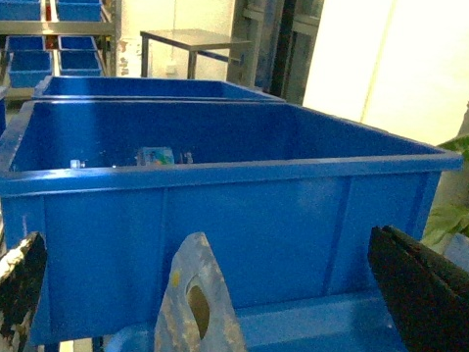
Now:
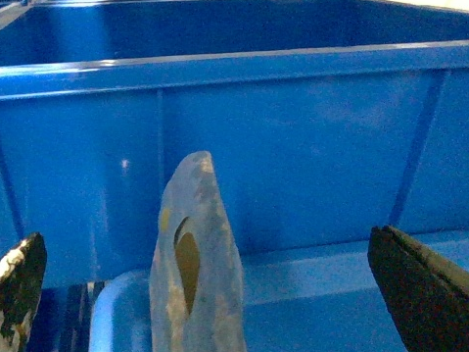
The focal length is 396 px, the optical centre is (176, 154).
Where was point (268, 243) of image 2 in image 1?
[235, 302]
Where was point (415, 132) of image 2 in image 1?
[336, 219]
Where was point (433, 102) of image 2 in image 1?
[346, 199]
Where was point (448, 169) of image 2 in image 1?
[360, 245]
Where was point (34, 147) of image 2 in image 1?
[73, 228]
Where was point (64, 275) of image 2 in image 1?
[78, 329]
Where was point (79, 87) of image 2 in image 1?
[112, 186]
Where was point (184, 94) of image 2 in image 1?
[182, 193]
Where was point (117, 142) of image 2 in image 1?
[132, 225]
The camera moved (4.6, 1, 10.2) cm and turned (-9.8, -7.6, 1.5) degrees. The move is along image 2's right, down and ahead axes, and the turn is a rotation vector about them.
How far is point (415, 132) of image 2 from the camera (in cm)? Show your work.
In image 1: (336, 219)
Lens distortion: small
Without the rotation = (336, 219) rotated by (9.8, 7.6, -1.5) degrees = (399, 147)
Parallax in x = 399 - 415 = -16 px
Pixels from centre = 399 - 176 = 223 px
Depth = (focal length × move right - pixels from centre × move ahead) / parallax = (396 × 4.6 - 223 × 10.2) / (-16) = (1821.6 - 2274.6) / (-16) = -453 / (-16) = 28.3 cm
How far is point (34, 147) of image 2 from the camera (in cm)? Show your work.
In image 1: (73, 228)
Lens distortion: small
Without the rotation = (73, 228) rotated by (9.8, 7.6, -1.5) degrees = (130, 160)
Parallax in x = 130 - 34 = 96 px
Pixels from centre = 130 - 176 = -46 px
Depth = (focal length × move right - pixels from centre × move ahead) / parallax = (396 × 4.6 - (-46) × 10.2) / 96 = (1821.6 - (-469.2)) / 96 = 2290.8 / 96 = 23.9 cm
